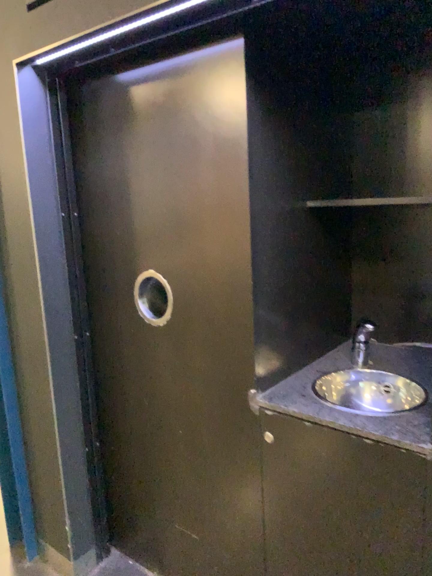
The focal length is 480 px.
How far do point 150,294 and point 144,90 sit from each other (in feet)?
2.17

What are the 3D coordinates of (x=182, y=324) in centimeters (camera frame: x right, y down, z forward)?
(-10, 14, 154)

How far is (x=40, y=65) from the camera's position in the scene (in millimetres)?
1497

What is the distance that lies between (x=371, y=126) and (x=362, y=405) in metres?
0.97

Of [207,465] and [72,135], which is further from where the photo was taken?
[72,135]

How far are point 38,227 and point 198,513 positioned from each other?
111cm

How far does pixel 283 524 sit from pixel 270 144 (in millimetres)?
1094

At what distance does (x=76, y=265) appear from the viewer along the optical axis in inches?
69.8

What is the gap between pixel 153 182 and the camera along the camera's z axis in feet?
4.97

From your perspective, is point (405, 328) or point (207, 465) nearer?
point (207, 465)

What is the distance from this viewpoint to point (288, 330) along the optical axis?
4.90 ft

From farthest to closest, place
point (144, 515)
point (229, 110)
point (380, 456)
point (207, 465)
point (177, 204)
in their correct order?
1. point (144, 515)
2. point (207, 465)
3. point (177, 204)
4. point (229, 110)
5. point (380, 456)

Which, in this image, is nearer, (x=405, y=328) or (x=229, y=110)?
(x=229, y=110)

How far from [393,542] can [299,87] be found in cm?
127

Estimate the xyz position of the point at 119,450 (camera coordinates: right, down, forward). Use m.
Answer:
(-0.37, 0.65, 1.87)

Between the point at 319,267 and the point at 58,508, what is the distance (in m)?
1.32

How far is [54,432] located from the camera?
1736 millimetres

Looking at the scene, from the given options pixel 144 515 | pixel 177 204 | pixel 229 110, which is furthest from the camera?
pixel 144 515

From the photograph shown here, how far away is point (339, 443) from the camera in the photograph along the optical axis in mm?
1246

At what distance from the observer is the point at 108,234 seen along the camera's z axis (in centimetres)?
170

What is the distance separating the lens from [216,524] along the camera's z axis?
62.7 inches

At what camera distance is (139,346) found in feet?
5.54

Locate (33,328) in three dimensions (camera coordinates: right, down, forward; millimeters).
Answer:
(-657, 170, 1743)
